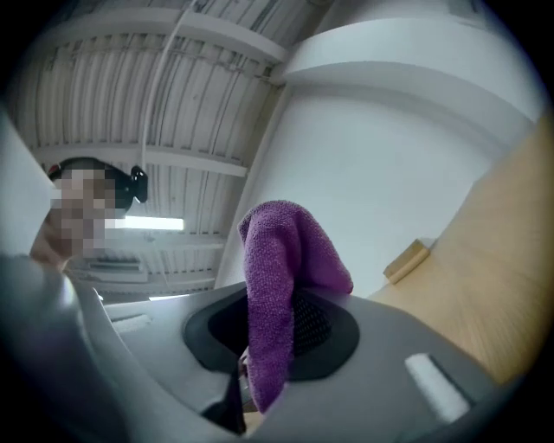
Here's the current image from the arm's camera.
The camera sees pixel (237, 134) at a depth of 152.8 centimetres.
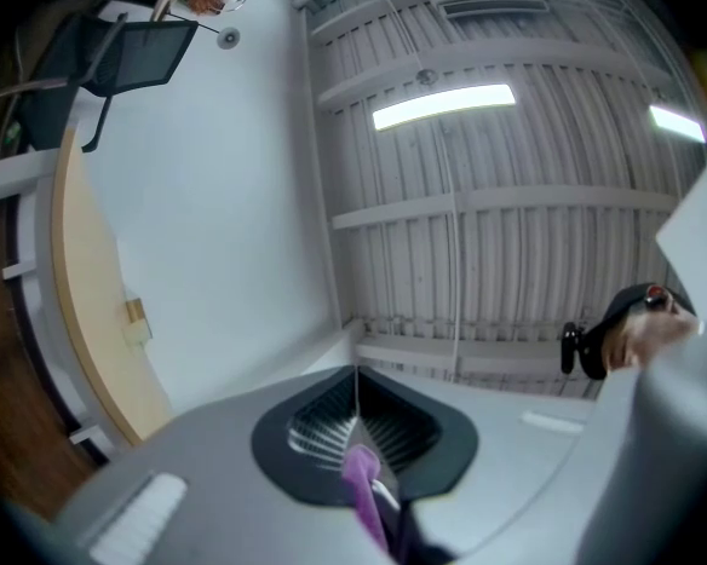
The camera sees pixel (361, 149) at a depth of 176.6 centimetres.
